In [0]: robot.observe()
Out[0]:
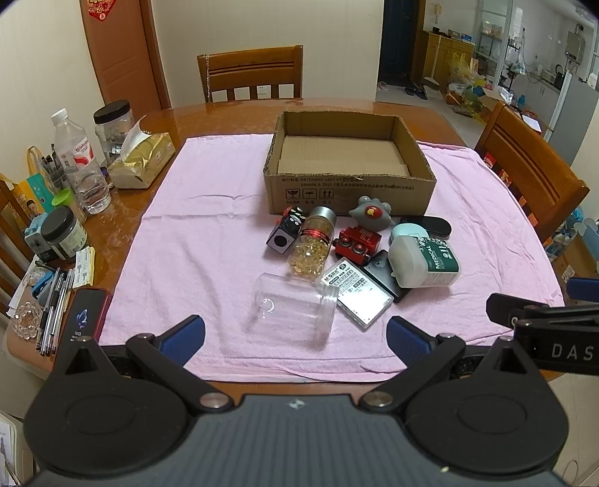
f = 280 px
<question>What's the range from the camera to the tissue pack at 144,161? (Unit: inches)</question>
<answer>18.3</answer>
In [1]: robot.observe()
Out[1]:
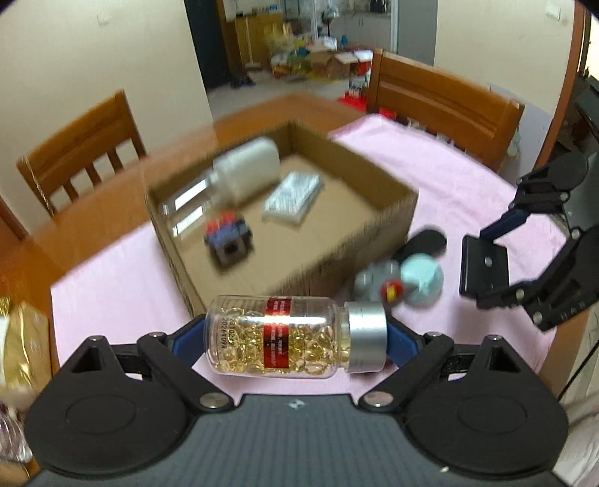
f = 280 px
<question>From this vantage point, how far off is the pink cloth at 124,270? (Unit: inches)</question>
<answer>13.3</answer>
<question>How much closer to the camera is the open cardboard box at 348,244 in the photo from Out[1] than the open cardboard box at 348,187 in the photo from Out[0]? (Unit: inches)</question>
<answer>5.7</answer>
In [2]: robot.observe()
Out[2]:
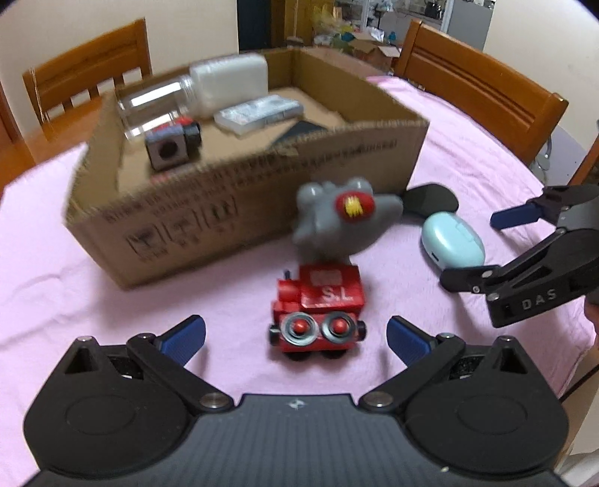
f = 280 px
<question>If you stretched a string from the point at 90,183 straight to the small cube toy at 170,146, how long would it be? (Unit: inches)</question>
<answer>3.1</answer>
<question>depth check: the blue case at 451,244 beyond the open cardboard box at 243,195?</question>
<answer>yes</answer>
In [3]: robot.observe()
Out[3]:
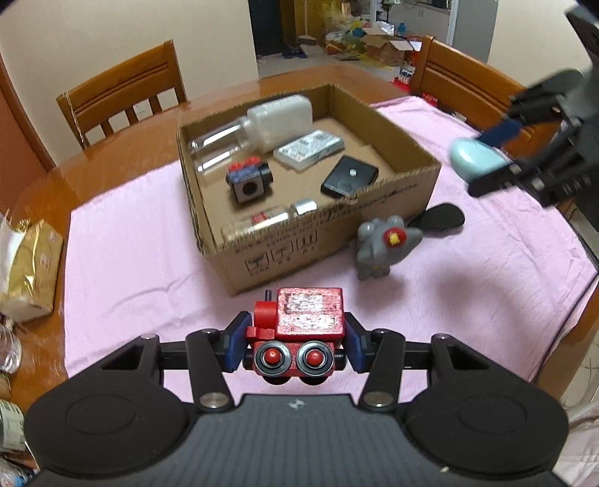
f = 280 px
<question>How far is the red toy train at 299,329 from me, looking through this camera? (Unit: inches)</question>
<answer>5.1</answer>
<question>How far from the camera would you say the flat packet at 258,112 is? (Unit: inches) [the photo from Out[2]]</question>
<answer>10.4</answer>
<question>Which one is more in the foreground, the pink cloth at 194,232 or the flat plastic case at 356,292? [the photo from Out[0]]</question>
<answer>flat plastic case</answer>
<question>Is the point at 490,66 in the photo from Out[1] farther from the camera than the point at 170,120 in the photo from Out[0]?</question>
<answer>yes</answer>
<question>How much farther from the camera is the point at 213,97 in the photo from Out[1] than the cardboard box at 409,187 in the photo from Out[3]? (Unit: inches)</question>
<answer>101.8</answer>
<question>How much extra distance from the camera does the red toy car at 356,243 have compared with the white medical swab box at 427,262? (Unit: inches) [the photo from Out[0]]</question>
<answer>2.2</answer>
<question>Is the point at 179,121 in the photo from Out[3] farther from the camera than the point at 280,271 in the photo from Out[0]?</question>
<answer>yes</answer>
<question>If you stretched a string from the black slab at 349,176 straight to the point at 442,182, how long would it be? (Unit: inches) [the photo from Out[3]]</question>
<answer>5.7</answer>
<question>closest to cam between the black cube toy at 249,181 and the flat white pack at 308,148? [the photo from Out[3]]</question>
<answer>black cube toy</answer>
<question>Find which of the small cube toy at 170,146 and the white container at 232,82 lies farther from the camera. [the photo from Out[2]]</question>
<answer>white container</answer>
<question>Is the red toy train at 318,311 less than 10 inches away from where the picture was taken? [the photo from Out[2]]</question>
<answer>yes</answer>
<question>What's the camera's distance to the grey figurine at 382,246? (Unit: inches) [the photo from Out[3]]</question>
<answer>8.5</answer>
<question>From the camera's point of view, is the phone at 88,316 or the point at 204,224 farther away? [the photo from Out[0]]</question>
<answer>point at 204,224</answer>
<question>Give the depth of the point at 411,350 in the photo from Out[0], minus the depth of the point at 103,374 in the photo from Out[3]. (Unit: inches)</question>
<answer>1.9</answer>
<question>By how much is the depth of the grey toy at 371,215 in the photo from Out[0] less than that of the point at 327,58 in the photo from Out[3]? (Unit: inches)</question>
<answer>94.5</answer>
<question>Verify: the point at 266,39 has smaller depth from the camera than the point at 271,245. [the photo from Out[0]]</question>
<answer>no</answer>
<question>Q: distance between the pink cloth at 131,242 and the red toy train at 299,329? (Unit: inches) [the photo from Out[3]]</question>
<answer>11.5</answer>
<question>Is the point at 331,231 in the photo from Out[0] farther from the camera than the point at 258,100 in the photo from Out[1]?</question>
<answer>no</answer>
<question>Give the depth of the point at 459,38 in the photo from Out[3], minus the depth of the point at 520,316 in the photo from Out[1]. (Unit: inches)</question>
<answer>44.3</answer>
